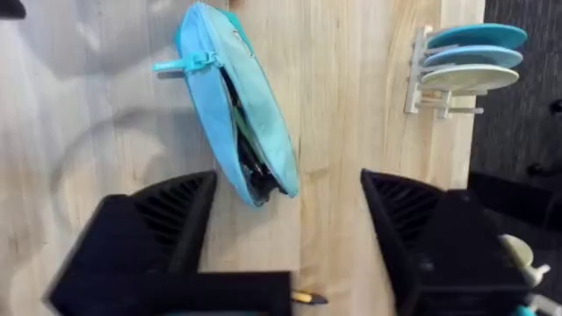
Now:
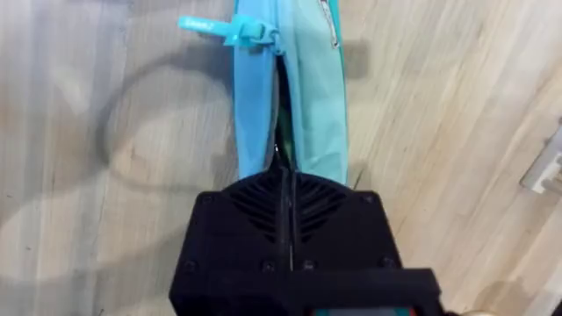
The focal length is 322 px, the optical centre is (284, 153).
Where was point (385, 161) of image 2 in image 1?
[313, 125]
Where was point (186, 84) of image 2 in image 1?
[159, 114]
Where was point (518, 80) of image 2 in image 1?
[373, 46]
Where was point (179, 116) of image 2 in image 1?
[161, 138]
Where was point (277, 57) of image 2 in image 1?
[220, 68]
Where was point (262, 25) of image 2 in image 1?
[206, 53]
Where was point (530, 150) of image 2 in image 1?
[401, 88]
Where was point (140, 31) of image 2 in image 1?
[117, 87]
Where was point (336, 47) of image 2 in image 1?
[253, 57]
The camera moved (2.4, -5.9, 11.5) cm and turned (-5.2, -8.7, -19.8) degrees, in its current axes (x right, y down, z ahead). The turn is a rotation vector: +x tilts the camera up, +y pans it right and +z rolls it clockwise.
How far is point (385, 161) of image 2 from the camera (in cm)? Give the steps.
Same point in image 1: (313, 125)
Lens distortion: small
Corrected for the turn = (313, 125) rotated by (5.2, 8.7, 19.8) degrees = (376, 115)
Parallax in y = 115 - 161 = -46 px
Pixels from centre = 115 - 153 = -38 px
Depth = (focal length · move down - pixels from centre · move ahead) / parallax = (322 · (-5.9) - (-38) · 11.5) / (-46) = (-1899.8 - (-437)) / (-46) = -1462.8 / (-46) = 31.8 cm
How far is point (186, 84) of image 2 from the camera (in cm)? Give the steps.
Same point in image 1: (159, 114)
Lens distortion: small
Corrected for the turn = (159, 114) rotated by (5.2, 8.7, 19.8) degrees = (234, 55)
Parallax in x = 234 - 186 = 48 px
Pixels from centre = 234 - 284 = -50 px
Depth = (focal length · move right - pixels from centre · move ahead) / parallax = (322 · 2.4 - (-50) · 11.5) / 48 = (772.8 - (-575)) / 48 = 1347.8 / 48 = 28.1 cm
